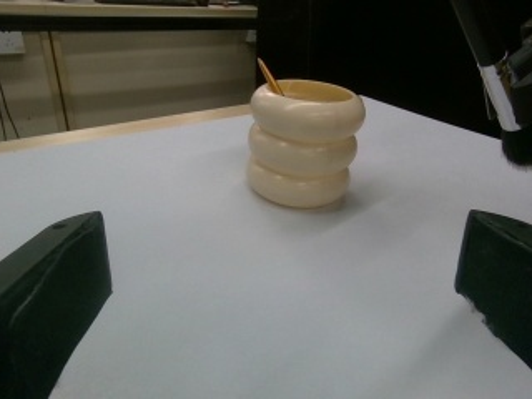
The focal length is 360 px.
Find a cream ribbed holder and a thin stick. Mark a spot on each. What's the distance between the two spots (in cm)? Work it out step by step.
Cream ribbed holder: at (303, 143), depth: about 30.5 cm
Thin stick: at (270, 77), depth: about 33.1 cm
Gap across the image: about 7.0 cm
Depth gap = 33.1 - 30.5 = 2.6 cm
Total distance = sqrt(gap across the image^2 + depth gap^2) = sqrt(7.0^2 + 2.6^2) = 7.5 cm
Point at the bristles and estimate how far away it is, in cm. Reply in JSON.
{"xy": [529, 148], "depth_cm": 19.3}
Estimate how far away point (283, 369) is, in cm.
19.4
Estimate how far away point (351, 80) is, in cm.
137.2
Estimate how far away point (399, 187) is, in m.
0.389
